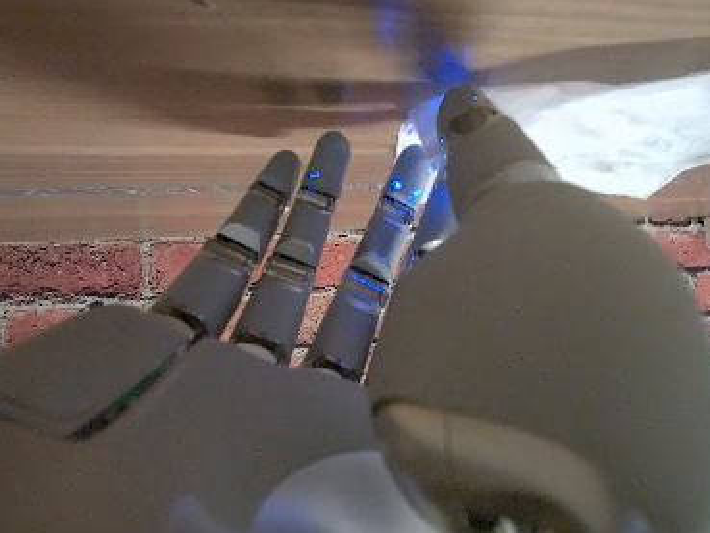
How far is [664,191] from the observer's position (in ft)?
1.305

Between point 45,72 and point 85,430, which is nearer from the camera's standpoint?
point 85,430

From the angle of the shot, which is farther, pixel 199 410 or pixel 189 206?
pixel 189 206

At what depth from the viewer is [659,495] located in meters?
0.044

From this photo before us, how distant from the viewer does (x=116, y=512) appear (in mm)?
50

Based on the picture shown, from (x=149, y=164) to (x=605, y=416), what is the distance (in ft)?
0.722

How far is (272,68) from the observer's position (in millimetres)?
126

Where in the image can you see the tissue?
[701, 108]

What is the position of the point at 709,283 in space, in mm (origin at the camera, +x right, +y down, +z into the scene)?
(579, 26, 689)

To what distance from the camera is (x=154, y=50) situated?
0.376ft

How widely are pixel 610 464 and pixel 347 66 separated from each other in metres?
0.115

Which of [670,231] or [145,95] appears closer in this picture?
[145,95]

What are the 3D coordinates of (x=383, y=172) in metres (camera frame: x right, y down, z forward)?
(0.018, -0.053, 0.258)

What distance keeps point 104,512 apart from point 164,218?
1.178 feet

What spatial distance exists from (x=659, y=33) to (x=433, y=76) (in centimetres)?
6.3

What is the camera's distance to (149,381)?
6.4cm

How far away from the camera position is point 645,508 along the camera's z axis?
43 mm

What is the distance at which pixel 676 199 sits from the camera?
45.8 cm
